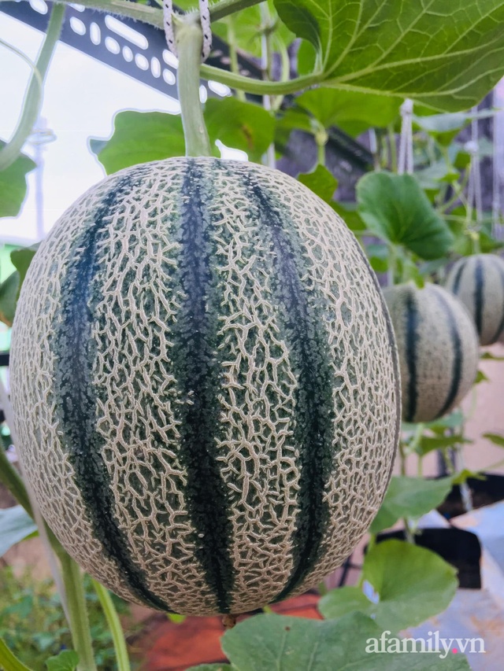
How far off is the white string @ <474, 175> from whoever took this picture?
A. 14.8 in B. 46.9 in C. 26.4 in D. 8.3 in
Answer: B
